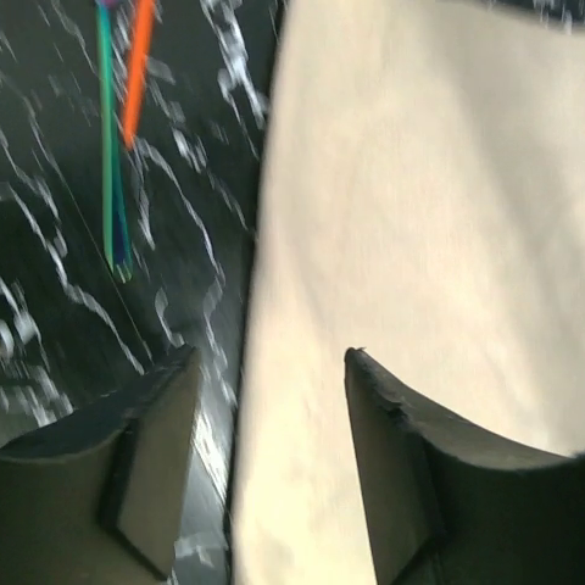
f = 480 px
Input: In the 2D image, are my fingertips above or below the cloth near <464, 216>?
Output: below
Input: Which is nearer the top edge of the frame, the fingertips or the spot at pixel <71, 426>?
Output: the fingertips
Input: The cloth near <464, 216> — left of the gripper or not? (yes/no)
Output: no
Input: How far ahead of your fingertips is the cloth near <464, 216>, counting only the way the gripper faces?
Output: 190 millimeters
